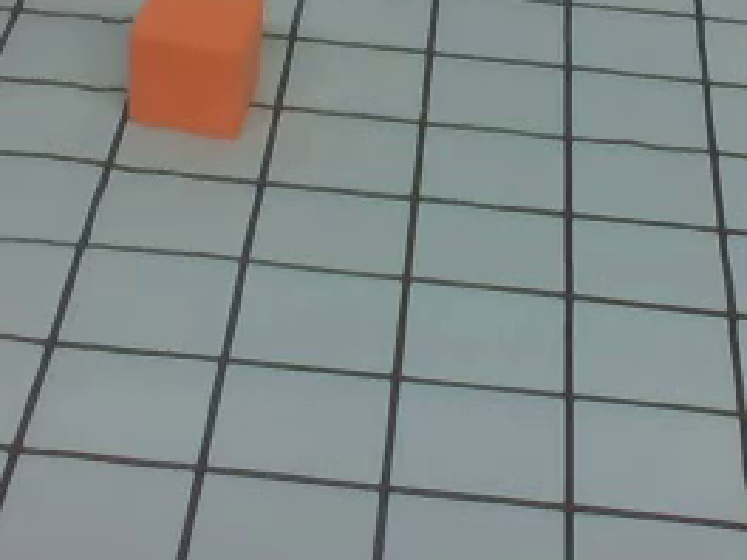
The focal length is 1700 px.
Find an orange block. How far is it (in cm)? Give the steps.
Pixel: (196, 35)
Opposite edges: (131, 46), (258, 64)
Size in the image = √((258 - 131)² + (64 - 46)²) = 128 px
Physical size ≈ 4.0 cm
Depth = focal length × physical size / size in the image = 1700 × 4.0 / 128 = 53.1 cm
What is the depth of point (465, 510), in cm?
45.4
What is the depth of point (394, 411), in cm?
47.8
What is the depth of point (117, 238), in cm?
51.9
